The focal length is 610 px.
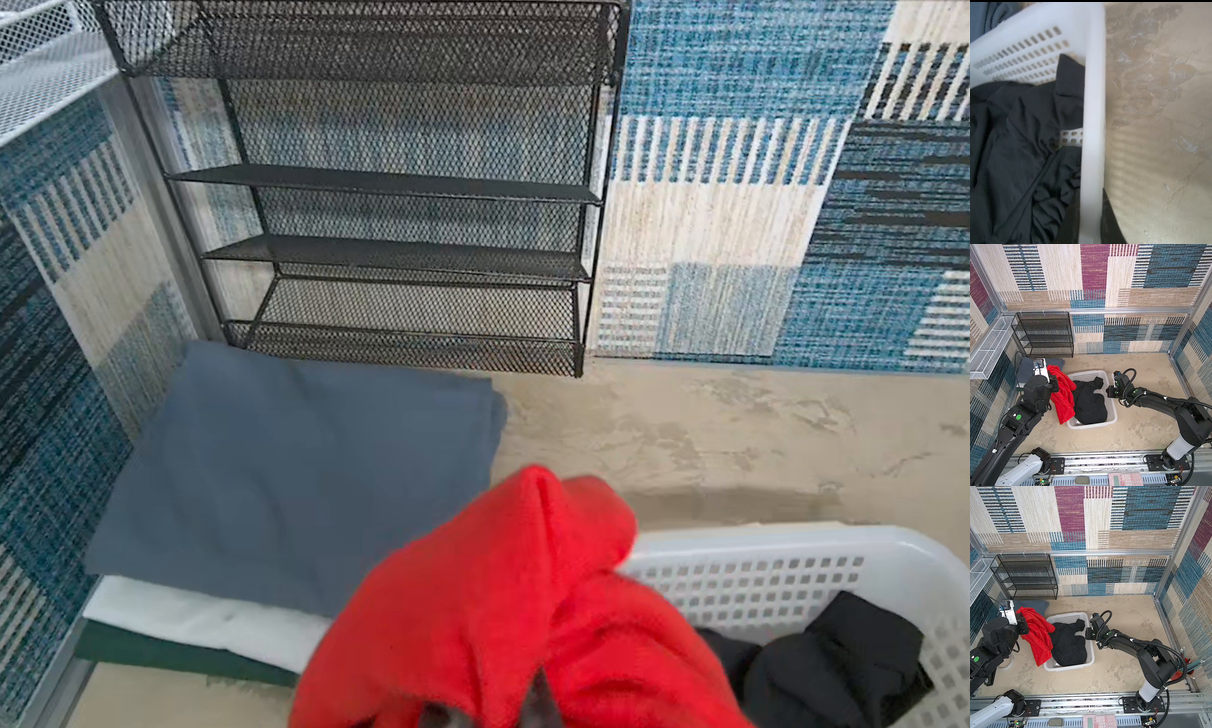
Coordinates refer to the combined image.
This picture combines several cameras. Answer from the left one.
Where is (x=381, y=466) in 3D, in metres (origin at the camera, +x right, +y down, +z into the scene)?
(-0.084, 0.075, 0.491)

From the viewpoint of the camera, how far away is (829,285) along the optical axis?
2.059 feet

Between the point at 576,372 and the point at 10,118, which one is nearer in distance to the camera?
the point at 10,118

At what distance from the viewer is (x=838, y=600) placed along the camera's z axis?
16.03 inches

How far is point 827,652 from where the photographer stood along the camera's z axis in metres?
0.393

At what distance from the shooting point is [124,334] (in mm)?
574

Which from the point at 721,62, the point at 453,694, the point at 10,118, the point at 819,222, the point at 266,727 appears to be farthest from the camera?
the point at 819,222

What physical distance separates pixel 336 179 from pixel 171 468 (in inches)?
10.35

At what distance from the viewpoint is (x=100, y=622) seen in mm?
461

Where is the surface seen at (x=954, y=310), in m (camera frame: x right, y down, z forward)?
(0.493, -0.054, 0.633)

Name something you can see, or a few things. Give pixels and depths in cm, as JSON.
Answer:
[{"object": "grey t-shirt", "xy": [300, 481], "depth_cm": 48.3}]

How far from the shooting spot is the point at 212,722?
17.12 inches

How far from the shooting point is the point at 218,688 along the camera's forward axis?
0.449 m

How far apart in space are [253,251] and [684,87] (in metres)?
0.419

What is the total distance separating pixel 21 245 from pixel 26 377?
0.310 feet

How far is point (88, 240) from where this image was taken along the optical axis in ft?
1.704

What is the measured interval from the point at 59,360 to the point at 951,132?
78.1cm
